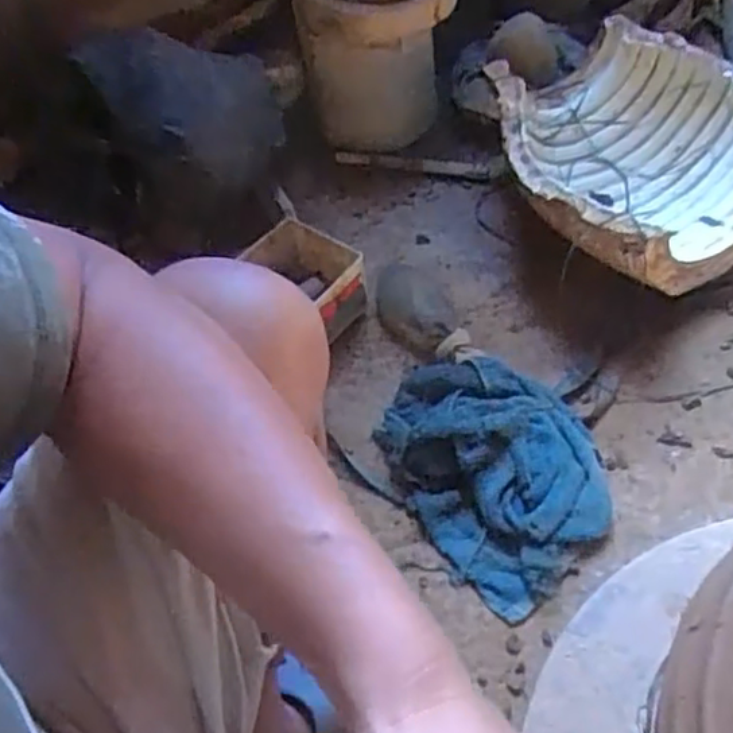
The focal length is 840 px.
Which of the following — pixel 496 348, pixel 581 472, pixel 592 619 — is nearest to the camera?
pixel 592 619

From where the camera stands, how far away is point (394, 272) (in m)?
1.017

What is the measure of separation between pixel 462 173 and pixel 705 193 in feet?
1.016

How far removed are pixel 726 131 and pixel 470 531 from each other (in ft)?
1.912

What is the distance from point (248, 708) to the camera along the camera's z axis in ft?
1.587

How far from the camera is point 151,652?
17.70 inches

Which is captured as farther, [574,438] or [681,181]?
[681,181]

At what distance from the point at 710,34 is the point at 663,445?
2.080ft

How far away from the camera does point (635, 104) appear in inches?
41.67

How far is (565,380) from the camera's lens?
3.109 ft

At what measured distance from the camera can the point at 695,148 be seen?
1.038 m

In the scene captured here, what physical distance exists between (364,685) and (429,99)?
0.943 metres

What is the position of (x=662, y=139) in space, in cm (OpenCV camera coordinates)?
(37.7, -28.9, 106.0)

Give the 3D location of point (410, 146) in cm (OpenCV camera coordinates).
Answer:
(6.1, -30.4, 115.9)

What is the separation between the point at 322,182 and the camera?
3.776ft

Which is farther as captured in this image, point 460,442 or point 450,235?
point 450,235

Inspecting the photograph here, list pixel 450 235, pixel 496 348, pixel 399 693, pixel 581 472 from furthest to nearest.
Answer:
1. pixel 450 235
2. pixel 496 348
3. pixel 581 472
4. pixel 399 693

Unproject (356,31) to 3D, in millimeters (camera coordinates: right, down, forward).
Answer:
(-12, -417, 1050)

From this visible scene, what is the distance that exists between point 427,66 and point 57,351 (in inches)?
33.01

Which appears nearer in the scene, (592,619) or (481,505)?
(592,619)

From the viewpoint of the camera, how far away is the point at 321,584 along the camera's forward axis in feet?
1.006

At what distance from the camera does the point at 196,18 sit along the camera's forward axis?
1135 mm

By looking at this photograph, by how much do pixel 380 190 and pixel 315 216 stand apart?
0.096 m
